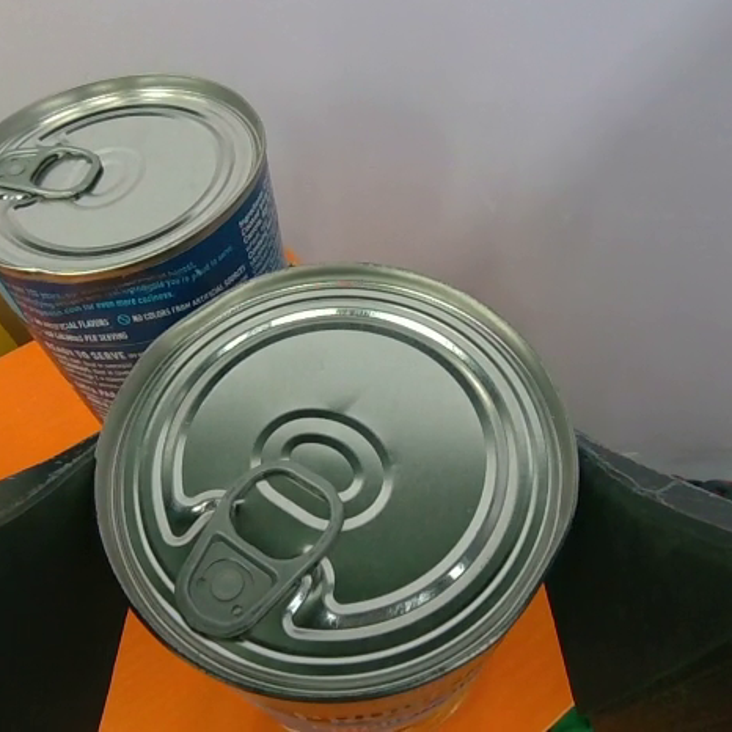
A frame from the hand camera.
> If something struck the blue Progresso can at [115, 204] on its left as seen in the photo, would the blue Progresso can at [115, 204] move toward the middle or the edge of the frame?
The middle
> Suppose the camera were aimed squarely at the toppled can at [338, 464]. Which way, right or left, should it pan to center the blue Progresso can at [115, 204]?
Left
> If the toppled can at [338, 464] and the blue Progresso can at [115, 204] were lined up directly in front of the lens without changing how far each is from it, which would stay fully visible, the blue Progresso can at [115, 204] or the toppled can at [338, 464]?
The toppled can
